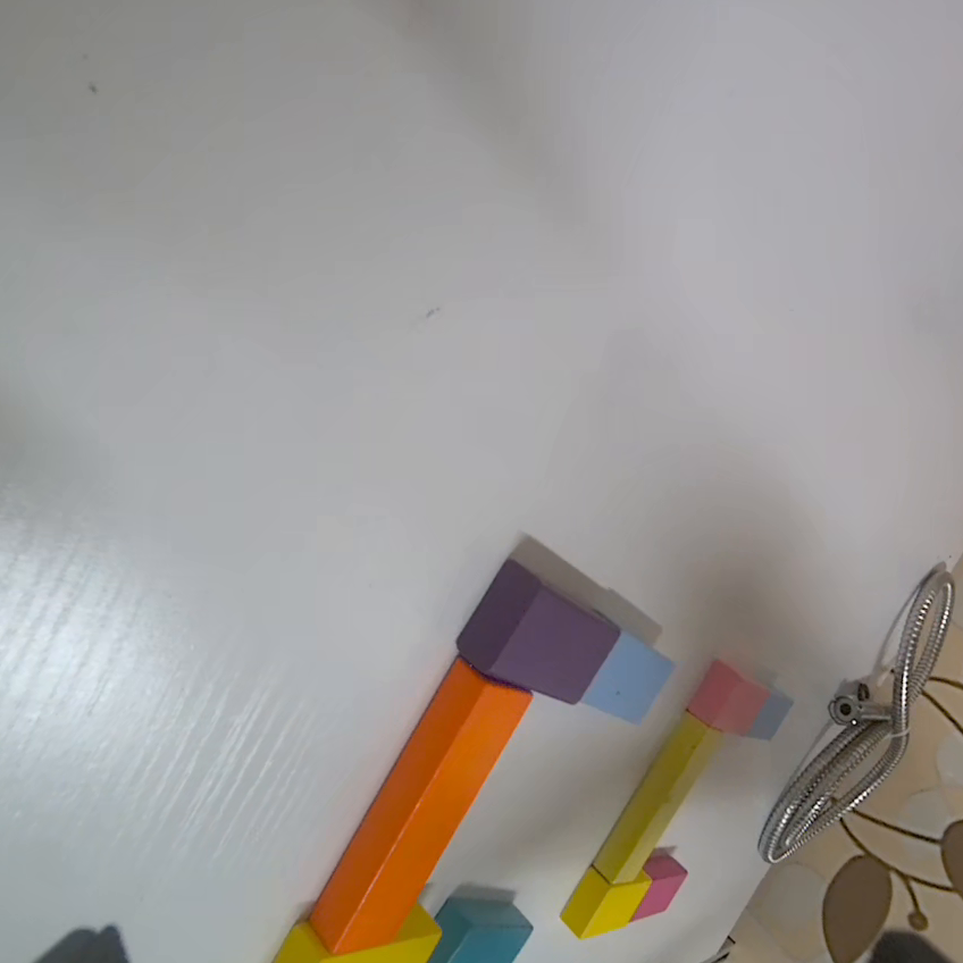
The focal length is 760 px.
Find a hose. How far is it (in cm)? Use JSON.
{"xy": [818, 800], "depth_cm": 61.6}
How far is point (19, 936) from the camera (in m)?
0.160
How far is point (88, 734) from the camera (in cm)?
15.0
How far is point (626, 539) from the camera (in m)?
0.263
